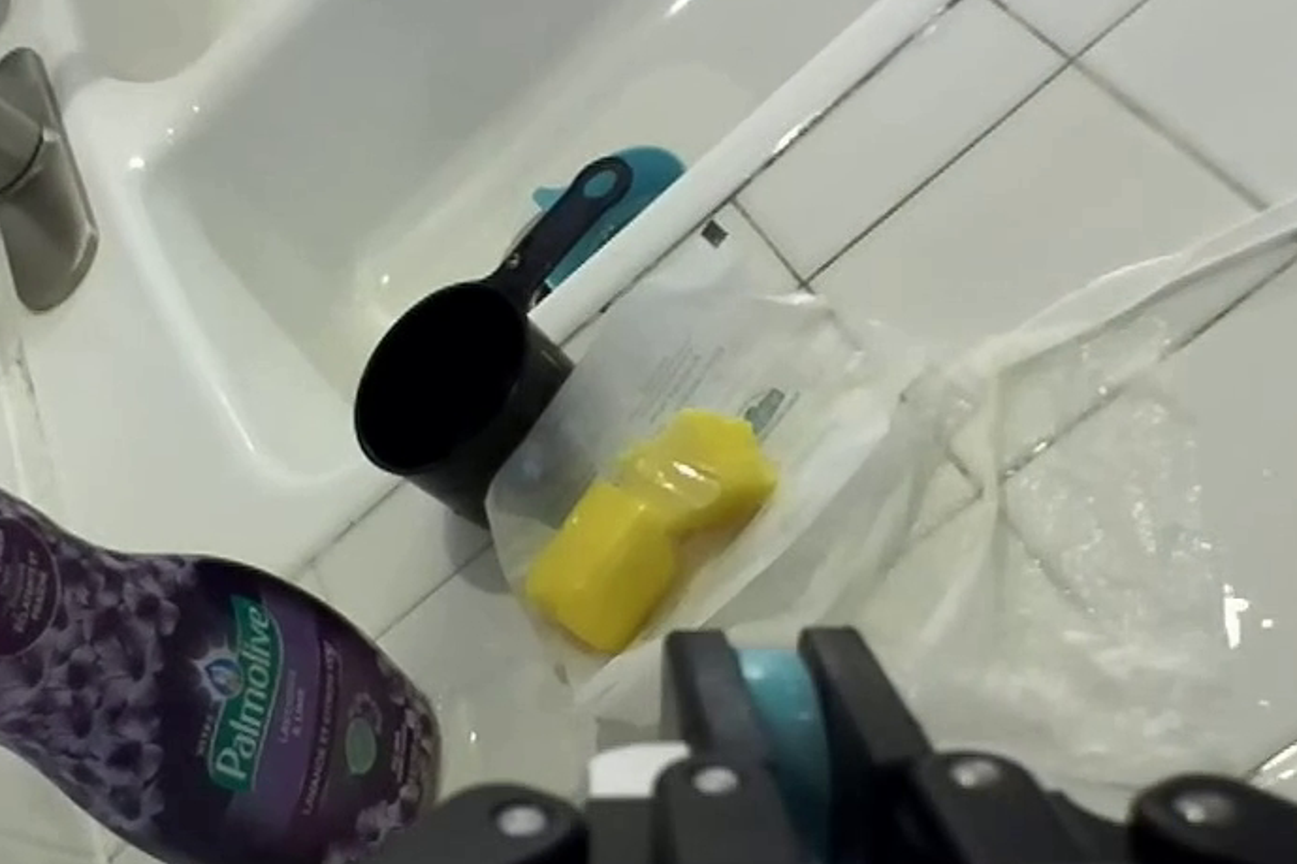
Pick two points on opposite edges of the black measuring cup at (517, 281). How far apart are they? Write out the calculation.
Physical span ≈ 12.9 cm
Edges: (405, 478), (581, 170)
Span in the image = √((581 - 405)² + (478 - 170)²) = 355 px
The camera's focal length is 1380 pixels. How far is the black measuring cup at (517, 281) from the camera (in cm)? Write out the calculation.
Distance from the camera = focal length × physical span / span in the image = 1380 × 12.9 / 355 = 50.1 cm
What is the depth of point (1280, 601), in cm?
36.0
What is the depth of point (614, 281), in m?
0.538
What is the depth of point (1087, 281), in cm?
42.7
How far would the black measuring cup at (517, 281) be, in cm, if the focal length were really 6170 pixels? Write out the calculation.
Distance from the camera = focal length × physical span / span in the image = 6170 × 12.9 / 355 = 224.2 cm
